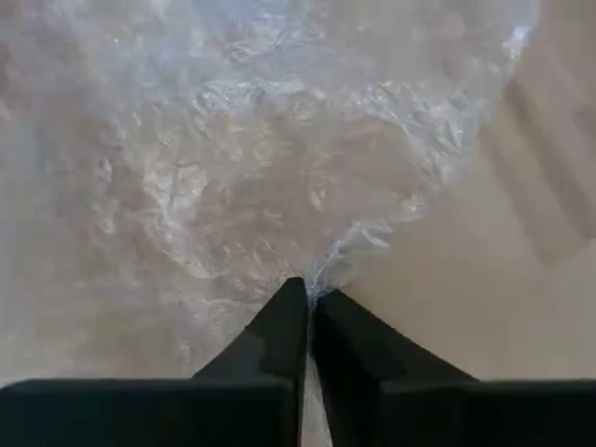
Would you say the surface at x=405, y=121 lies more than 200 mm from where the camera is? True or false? False.
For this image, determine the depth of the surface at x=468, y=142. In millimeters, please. ~140 mm.
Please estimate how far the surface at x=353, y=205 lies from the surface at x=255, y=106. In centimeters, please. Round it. ~5 cm.
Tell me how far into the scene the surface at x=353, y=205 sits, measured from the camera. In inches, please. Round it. ~6 in.
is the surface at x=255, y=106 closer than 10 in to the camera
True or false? True.
